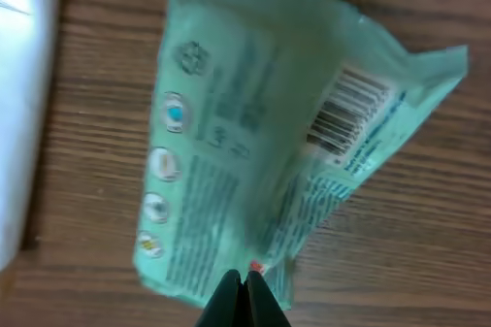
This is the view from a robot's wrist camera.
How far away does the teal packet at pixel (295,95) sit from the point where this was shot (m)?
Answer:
The camera is 0.098 m from the teal packet at pixel (295,95).
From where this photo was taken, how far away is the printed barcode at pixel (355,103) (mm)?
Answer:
I'd estimate 97 mm.
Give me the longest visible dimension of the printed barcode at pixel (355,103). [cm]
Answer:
Looks like 2.7 cm.
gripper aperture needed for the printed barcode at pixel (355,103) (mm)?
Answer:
It measures about 16 mm.
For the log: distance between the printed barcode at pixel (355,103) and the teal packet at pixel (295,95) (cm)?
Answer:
That's roughly 1.9 cm.
